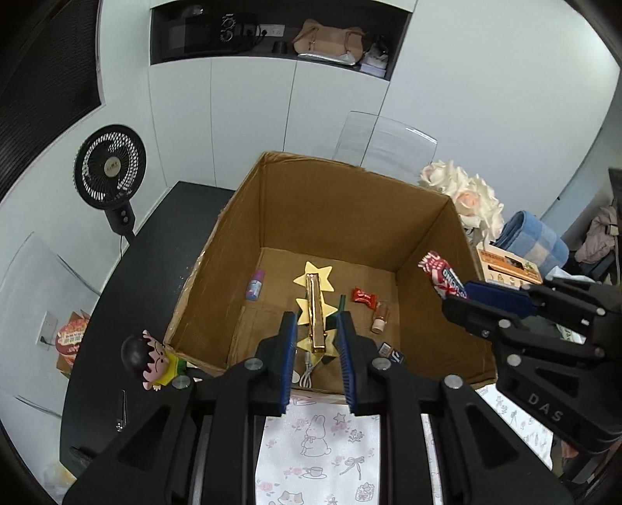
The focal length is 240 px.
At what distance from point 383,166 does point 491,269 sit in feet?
2.750

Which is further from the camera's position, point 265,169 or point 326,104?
point 326,104

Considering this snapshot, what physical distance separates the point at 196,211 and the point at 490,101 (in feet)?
4.349

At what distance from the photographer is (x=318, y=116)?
1.003 m

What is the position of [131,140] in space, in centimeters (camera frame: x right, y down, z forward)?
(-49.5, -31.0, 43.6)

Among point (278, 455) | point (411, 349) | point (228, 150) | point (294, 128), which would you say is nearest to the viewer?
point (278, 455)

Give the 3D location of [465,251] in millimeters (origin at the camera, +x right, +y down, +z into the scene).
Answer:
(189, -6, 263)

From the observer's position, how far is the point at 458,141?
0.970m

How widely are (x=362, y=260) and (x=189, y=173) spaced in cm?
137.9

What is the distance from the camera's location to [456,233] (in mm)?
288

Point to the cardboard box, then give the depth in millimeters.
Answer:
(350, 202), 351 millimeters

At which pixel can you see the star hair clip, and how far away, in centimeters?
[316, 311], 12.3 centimeters

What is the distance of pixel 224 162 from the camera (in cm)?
125.7

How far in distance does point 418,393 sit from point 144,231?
1.903 feet

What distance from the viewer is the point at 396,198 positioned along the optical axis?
0.332 m

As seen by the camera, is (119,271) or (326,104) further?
(326,104)

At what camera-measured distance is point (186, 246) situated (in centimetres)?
44.1

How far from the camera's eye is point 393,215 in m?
0.358

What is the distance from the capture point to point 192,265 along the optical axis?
42.0 centimetres
